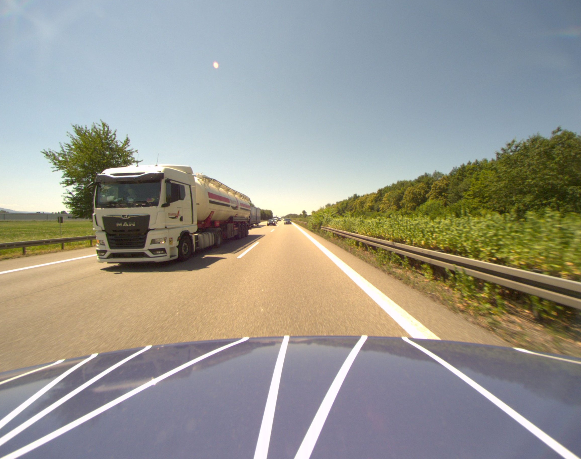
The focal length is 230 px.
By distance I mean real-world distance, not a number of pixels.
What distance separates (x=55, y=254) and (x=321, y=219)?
66.0 ft

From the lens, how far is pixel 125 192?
28.6ft

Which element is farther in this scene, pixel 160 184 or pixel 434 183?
pixel 434 183

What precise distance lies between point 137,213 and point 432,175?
82.8 m

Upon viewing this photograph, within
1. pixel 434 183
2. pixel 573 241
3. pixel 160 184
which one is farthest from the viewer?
pixel 434 183

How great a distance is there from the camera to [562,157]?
86.4 ft

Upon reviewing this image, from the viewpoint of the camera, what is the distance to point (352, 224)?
38.6ft

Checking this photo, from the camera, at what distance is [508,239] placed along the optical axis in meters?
4.06

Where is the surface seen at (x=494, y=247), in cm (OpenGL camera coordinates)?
(352, -31, -406)

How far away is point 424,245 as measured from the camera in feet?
17.8

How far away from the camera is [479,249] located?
14.2 feet

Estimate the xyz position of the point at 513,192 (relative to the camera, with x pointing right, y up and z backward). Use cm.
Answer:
(3299, 558, -3450)

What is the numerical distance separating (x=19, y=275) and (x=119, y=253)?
3.45m

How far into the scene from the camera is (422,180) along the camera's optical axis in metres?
70.3

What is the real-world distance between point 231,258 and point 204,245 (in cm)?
176

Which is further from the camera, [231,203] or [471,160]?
[471,160]

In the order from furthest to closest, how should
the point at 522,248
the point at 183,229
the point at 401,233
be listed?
the point at 183,229
the point at 401,233
the point at 522,248

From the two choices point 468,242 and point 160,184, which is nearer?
point 468,242

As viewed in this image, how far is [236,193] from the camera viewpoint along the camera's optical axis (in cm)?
1697

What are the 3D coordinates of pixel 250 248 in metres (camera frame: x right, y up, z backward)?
(-2.26, -1.03, -12.78)

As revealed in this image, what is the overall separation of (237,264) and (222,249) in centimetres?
478

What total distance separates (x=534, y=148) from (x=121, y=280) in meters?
42.8

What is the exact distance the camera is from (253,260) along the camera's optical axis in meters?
9.16
